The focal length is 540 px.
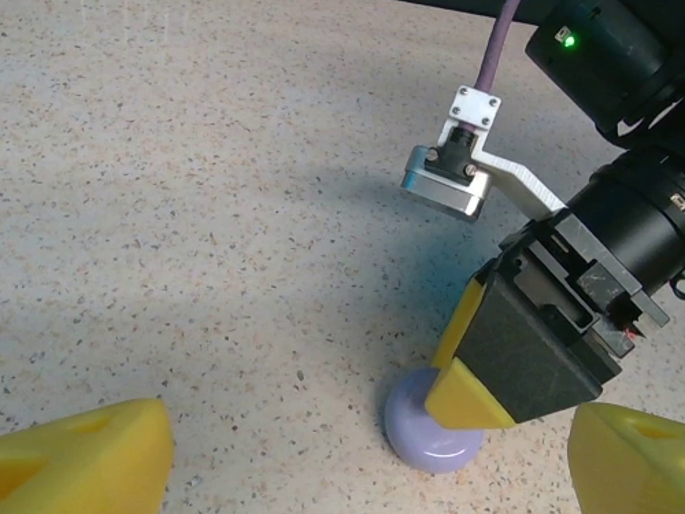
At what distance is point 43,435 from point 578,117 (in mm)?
541

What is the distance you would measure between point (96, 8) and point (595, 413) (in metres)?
0.450

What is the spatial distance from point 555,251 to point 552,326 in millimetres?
30

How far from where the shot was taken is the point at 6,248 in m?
0.271

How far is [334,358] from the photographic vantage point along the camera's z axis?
0.285 m

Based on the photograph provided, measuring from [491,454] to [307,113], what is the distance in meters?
0.265

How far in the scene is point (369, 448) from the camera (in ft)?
0.855

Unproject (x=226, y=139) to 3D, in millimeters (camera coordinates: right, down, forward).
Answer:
(-78, -80, 359)

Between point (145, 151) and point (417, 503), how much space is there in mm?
254

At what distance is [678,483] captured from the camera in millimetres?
63

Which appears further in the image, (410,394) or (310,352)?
(310,352)

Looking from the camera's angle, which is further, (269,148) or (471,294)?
(269,148)

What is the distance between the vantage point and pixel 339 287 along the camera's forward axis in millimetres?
313

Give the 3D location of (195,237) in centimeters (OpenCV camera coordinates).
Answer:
(-8.3, -1.1, 30.6)

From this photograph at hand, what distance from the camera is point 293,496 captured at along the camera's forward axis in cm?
23.9

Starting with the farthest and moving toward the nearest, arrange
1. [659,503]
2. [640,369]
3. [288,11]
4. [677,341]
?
[288,11]
[677,341]
[640,369]
[659,503]

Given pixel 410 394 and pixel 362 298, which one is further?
pixel 362 298

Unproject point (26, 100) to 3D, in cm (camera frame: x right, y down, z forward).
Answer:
(-19.6, -9.7, 33.1)

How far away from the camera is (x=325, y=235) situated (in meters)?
0.334

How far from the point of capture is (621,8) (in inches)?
8.77

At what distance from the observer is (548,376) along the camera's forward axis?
0.676 feet

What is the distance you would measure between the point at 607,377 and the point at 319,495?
0.133m

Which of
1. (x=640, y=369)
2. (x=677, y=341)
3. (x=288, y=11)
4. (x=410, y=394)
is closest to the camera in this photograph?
(x=410, y=394)
